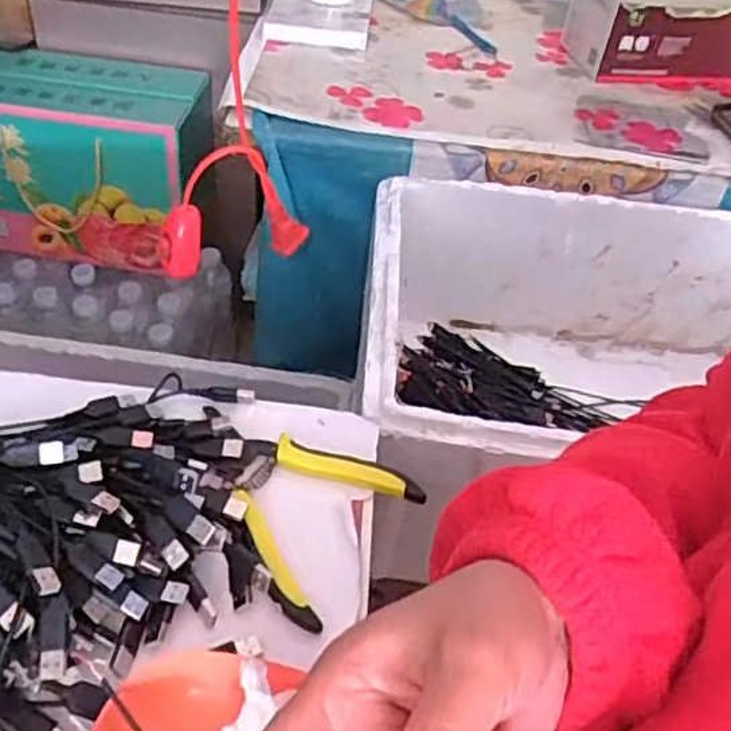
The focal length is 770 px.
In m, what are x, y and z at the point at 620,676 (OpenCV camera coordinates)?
(0.089, 0.108, 0.287)

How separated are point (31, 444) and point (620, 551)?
332 mm

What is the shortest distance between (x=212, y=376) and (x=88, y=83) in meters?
0.410

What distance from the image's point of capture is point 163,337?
3.275 ft

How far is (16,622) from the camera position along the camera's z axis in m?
0.388

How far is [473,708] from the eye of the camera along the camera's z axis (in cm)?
23.3

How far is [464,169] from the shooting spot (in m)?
0.795

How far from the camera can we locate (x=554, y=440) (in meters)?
0.579

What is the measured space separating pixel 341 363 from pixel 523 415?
38.5 cm

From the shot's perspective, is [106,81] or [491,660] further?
[106,81]

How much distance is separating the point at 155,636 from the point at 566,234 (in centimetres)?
58.0

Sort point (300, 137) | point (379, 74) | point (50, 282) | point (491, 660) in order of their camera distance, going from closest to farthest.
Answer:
1. point (491, 660)
2. point (300, 137)
3. point (379, 74)
4. point (50, 282)

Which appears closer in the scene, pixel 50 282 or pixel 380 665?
pixel 380 665

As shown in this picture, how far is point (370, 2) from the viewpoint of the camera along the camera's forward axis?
98.5cm

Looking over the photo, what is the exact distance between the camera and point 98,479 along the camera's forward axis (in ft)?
1.474

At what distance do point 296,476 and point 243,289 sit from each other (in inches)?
27.21

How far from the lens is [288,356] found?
103.4 centimetres

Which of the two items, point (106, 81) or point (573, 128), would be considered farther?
point (106, 81)

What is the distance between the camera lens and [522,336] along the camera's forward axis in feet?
3.042

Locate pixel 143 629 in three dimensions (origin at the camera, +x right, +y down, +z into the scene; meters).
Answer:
(-0.121, 0.143, 0.425)

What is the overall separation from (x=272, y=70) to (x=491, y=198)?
0.949 ft

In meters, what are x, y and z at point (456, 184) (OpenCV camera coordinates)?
(0.093, -0.187, 0.795)

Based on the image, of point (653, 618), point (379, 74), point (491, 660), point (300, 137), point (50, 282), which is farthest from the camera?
point (50, 282)
